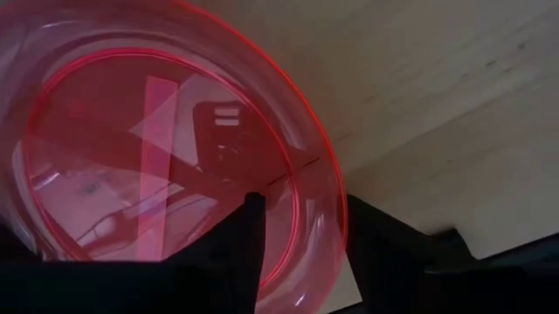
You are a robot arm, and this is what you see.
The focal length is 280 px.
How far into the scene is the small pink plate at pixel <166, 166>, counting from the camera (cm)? Roughly 11.5 centimetres from the viewpoint.
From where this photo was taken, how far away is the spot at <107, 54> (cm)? About 10.1 centimetres from the camera.
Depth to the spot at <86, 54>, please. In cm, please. The spot at <86, 54> sits about 10.2 centimetres away.
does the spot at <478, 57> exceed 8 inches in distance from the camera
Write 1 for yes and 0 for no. 0
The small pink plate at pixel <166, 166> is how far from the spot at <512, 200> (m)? The distance is about 0.138 metres.
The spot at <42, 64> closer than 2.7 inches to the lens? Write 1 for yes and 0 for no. 0
